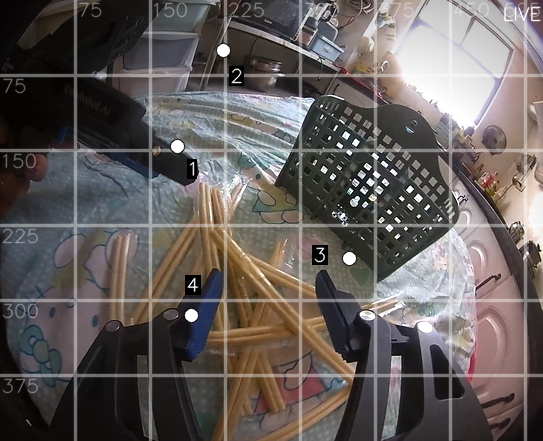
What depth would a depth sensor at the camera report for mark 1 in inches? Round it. 9 in.
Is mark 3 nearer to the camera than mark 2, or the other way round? Mark 3.
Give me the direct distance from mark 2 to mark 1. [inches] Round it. 48 in.
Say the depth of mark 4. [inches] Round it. 3 in.
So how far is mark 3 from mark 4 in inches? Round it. 7 in.
